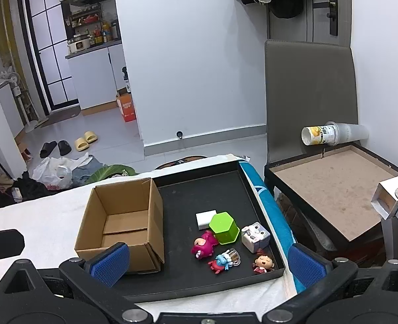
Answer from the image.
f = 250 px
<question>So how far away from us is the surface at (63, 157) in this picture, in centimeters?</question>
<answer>194.4cm</answer>
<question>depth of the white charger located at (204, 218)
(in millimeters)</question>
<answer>548mm</answer>
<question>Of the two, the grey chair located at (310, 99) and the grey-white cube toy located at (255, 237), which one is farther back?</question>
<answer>The grey chair</answer>
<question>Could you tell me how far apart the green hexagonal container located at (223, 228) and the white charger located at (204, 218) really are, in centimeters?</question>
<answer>8.0cm</answer>
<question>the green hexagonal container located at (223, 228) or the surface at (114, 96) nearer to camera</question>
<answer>The green hexagonal container located at (223, 228)</answer>
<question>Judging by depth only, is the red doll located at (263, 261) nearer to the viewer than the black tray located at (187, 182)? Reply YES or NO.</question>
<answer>YES</answer>
